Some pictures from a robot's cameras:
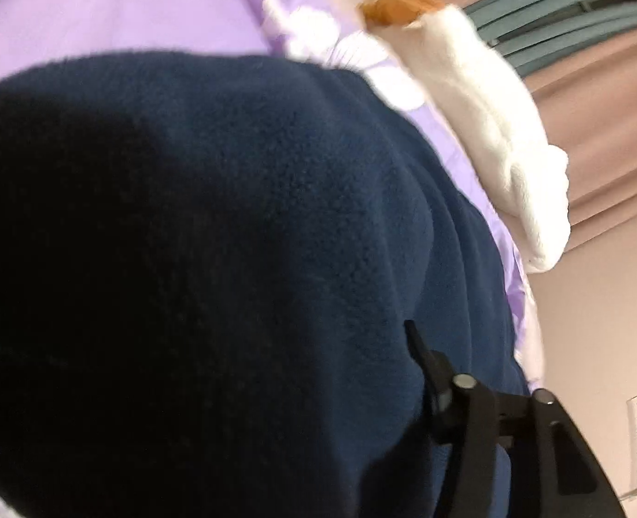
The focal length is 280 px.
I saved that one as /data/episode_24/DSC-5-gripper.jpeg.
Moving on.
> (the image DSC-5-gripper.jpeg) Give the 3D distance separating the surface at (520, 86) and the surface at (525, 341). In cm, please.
Just about 43.3 cm.
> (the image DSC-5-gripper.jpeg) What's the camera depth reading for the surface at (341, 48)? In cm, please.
Its depth is about 25.1 cm.
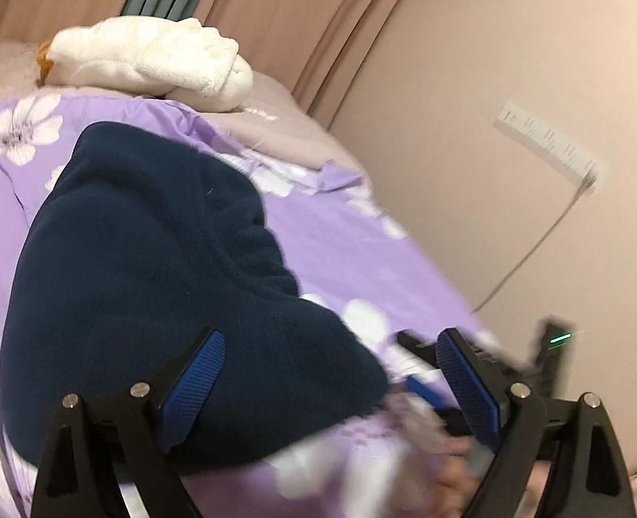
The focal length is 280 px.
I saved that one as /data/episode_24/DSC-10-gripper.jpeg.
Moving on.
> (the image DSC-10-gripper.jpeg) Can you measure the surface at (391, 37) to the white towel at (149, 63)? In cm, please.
Around 117.6 cm, point to point.
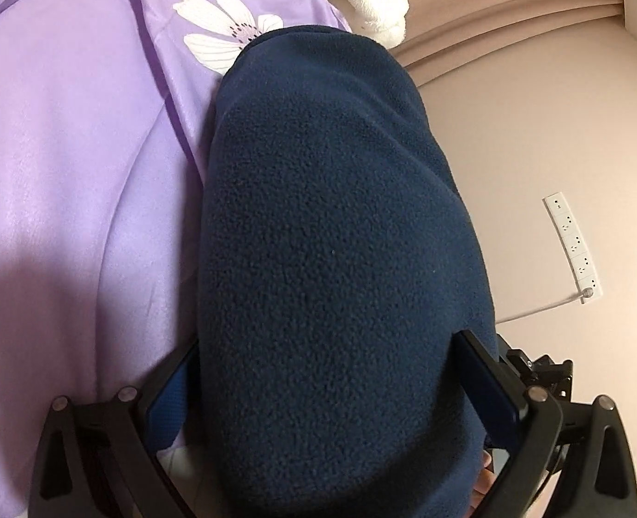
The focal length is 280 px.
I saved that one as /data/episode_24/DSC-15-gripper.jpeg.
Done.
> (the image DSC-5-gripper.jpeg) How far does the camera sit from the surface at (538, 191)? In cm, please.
About 32.9 cm from the camera.
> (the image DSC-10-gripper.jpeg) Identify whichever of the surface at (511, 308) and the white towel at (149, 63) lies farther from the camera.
The surface at (511, 308) is the farther one.
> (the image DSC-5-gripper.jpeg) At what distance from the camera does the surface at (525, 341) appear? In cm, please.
38.7 cm from the camera.
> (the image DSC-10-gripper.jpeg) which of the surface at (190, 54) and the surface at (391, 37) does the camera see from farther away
That would be the surface at (391, 37).
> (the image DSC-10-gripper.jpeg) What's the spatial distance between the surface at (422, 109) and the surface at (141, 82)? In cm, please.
96.7 cm
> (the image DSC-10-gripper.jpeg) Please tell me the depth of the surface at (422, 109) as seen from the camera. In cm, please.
The surface at (422, 109) sits about 95.0 cm away.
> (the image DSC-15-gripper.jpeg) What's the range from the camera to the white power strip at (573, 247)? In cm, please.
Depth: 66.9 cm.
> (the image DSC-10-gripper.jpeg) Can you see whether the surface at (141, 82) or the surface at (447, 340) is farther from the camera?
The surface at (141, 82) is the farther one.
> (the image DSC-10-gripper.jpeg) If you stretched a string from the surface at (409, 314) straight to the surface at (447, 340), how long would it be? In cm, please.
Straight line: 28.3 cm.
